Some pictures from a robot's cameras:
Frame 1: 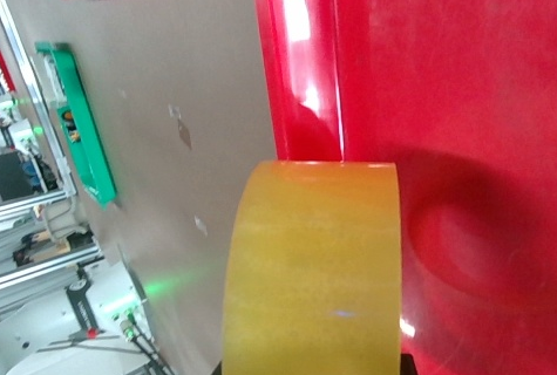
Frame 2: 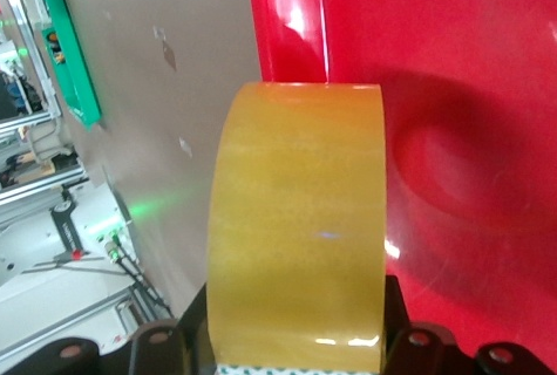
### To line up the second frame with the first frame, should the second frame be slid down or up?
down

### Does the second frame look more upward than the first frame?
no

